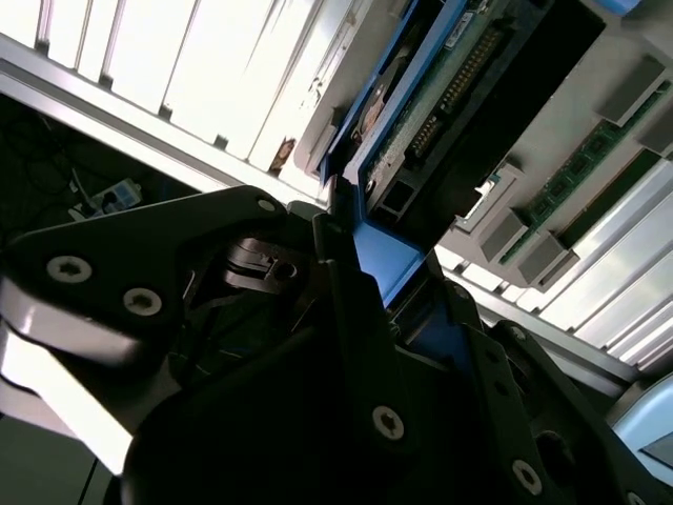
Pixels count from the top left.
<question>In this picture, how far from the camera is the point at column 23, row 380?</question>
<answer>0.070m</answer>
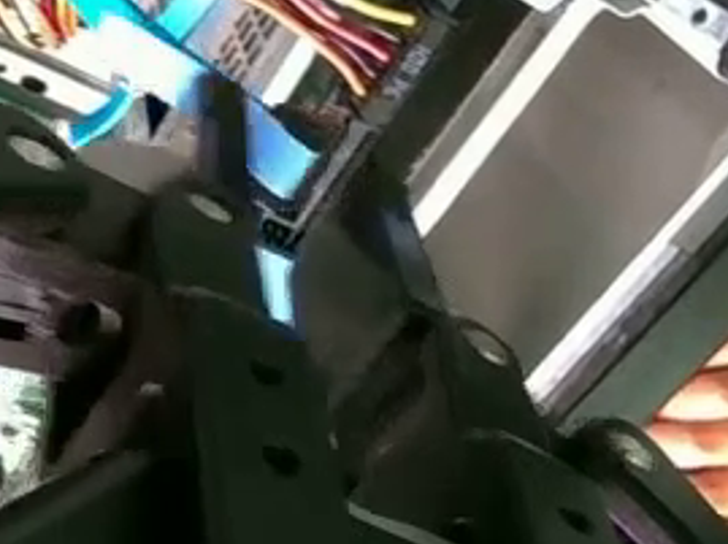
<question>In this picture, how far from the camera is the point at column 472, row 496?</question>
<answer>0.102m</answer>
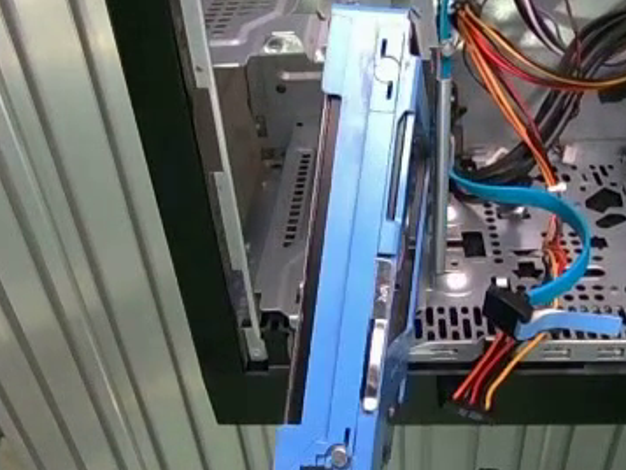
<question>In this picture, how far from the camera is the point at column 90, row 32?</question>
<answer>0.403m</answer>
